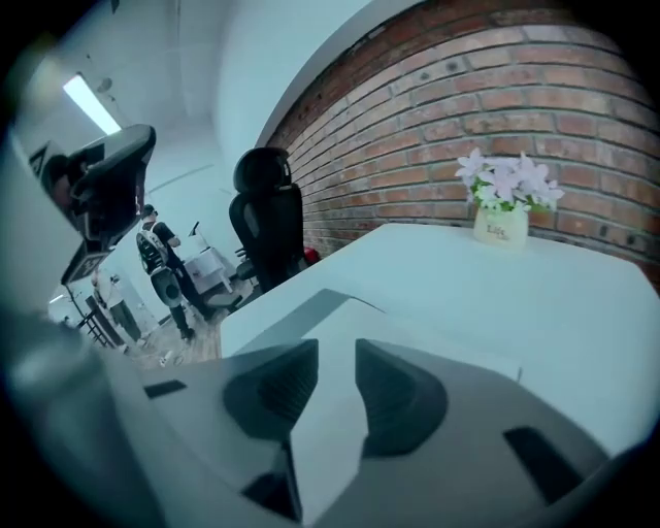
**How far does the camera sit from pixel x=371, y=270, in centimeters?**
~31.4cm

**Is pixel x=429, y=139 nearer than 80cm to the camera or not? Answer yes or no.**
yes

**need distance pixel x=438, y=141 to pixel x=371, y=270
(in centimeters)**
~42.6cm

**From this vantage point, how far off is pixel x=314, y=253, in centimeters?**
~122.7cm

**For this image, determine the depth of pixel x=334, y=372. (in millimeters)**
~153mm

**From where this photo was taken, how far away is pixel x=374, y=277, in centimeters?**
~28.9cm

